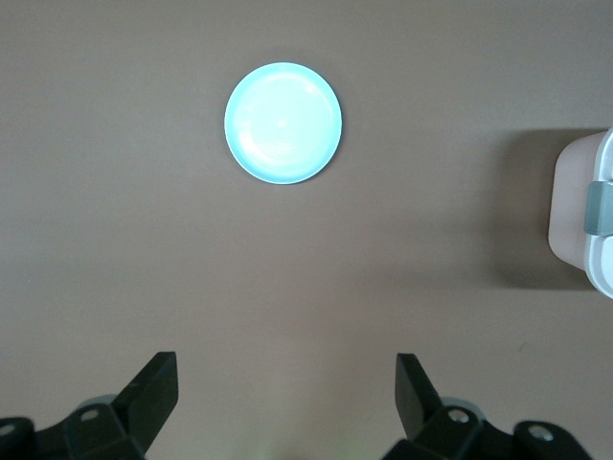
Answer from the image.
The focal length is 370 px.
What depth does the camera see the light blue plate at, in cm? Roughly is fine. ~59 centimetres
Teleop here, how wide is the light blue plate so I can set the jaws, in cm? Roughly is fine. ~18 centimetres
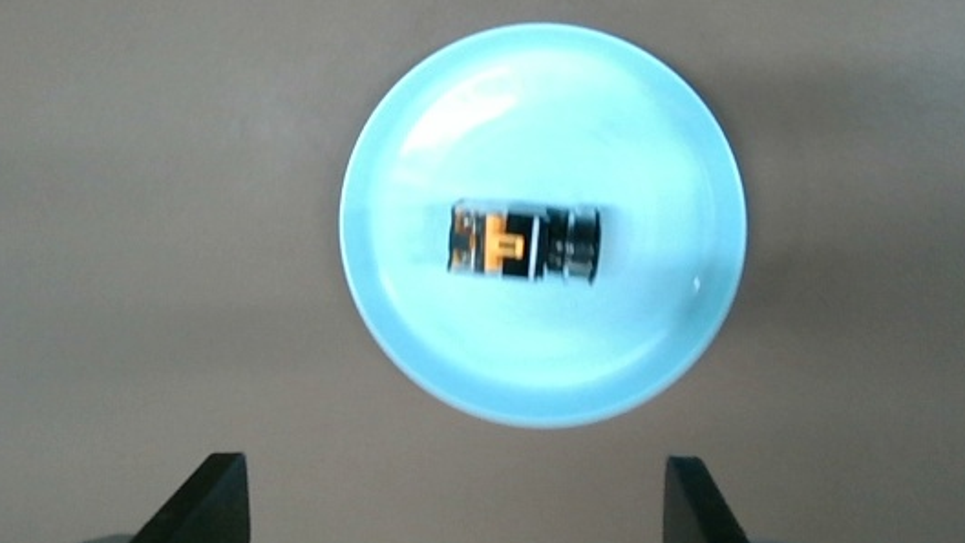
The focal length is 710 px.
What depth does the camera see the light blue plate at, in cm? Roughly is fine. ~32 centimetres
